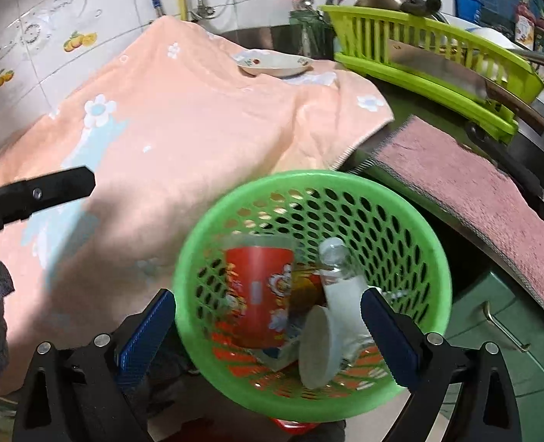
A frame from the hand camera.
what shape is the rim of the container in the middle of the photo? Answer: round
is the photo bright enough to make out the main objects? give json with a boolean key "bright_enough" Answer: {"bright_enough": true}
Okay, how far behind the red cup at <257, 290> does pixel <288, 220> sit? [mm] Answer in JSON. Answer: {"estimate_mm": 111}
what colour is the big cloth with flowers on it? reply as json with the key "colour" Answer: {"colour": "pink"}
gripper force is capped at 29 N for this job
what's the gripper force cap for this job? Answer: the gripper force is capped at 29 N.
